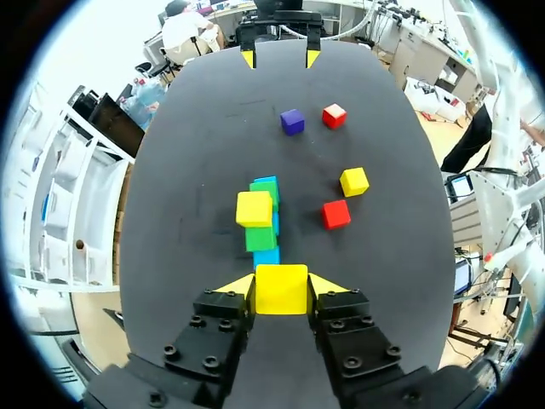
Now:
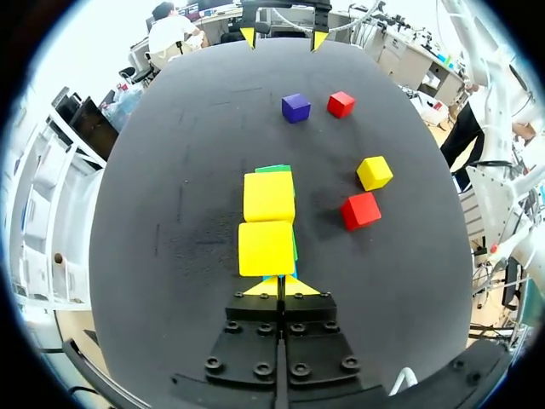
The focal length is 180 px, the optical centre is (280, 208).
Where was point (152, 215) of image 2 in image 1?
[176, 210]
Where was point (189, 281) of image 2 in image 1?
[203, 261]
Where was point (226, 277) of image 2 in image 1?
[230, 258]
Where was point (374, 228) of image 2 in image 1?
[347, 230]
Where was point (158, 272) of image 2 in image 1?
[180, 253]
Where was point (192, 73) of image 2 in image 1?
[205, 81]
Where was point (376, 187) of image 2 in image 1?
[355, 194]
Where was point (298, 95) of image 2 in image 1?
[294, 111]
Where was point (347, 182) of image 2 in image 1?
[330, 189]
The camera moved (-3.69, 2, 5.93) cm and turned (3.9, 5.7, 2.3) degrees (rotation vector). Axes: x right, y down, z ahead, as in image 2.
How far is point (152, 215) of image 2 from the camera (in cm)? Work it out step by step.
Same point in image 1: (176, 210)
Lens distortion: too large to triangulate
Depth by eye ~ 19.9 cm
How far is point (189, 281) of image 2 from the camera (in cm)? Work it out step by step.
Same point in image 1: (203, 261)
Lens distortion: too large to triangulate
Depth by eye ~ 17.5 cm
